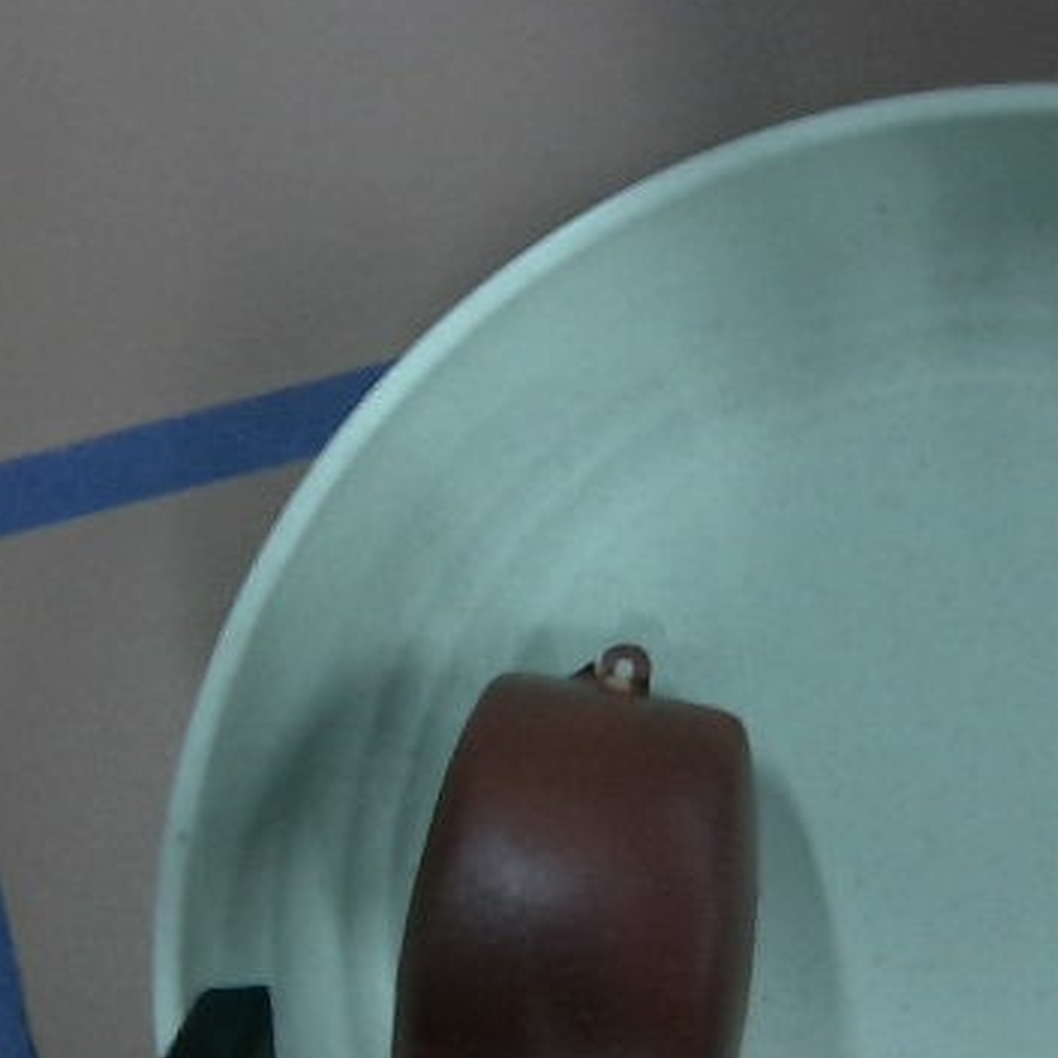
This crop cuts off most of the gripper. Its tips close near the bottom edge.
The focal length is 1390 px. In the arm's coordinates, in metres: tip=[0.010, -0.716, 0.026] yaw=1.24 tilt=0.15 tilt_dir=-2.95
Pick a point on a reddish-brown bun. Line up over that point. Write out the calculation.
Reddish-brown bun: pixel (575, 948)
Spot straight below the gripper: (689, 1014)
Error right in the picture ≈ -0.012 m
Error up in the picture ≈ 0.013 m
Picture right, in the arm's axes = (cos(yaw), sin(yaw)) = (cos(1.24), sin(1.24)) = (0.325, 0.946)
Picture up, in the arm's axes = (-sin(yaw), cos(yaw)) = (-0.946, 0.325)
Move = error right × picture right + error up × picture up = -0.012 × (0.325, 0.946) + 0.013 × (-0.946, 0.325) = (-0.016, -0.007) m
Goal = tip + move = (0.010, -0.716) + (-0.016, -0.007) = (-0.006, -0.723) m
Distance to move = √((-0.016)² + (-0.007)²) = 0.017 m
Lined up before moving (within 0.02 m)? 0.017 < 0.02, so yes
